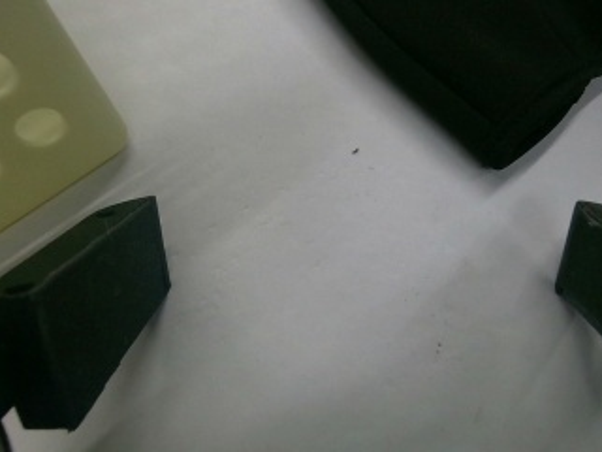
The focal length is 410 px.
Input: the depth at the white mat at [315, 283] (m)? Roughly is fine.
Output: 0.10 m
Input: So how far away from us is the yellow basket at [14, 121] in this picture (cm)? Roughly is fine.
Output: 9 cm
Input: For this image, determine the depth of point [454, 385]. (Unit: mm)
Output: 85 mm
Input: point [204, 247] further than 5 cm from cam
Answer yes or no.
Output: yes
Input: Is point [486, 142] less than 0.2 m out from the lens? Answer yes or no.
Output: yes
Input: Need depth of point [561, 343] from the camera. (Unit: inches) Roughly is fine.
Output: 3 in
